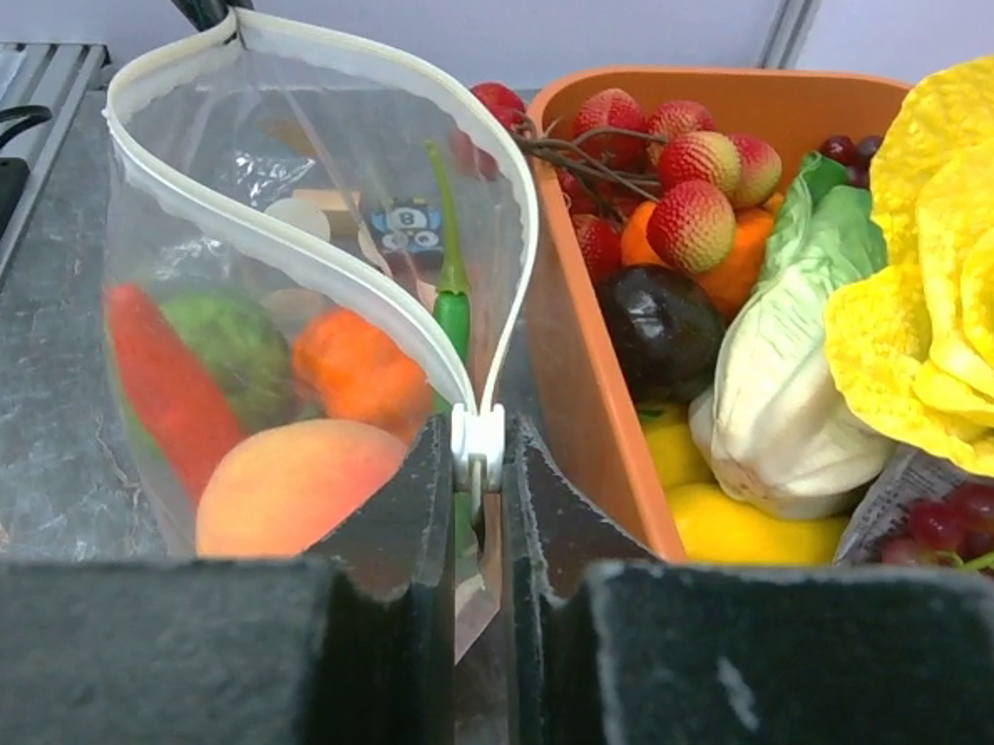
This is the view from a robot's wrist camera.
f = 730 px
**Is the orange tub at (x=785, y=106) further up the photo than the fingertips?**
Yes.

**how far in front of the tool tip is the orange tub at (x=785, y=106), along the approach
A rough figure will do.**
30 centimetres forward.

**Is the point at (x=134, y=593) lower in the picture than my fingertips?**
Yes.

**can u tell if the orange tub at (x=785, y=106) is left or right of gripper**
Going by the photo, right.

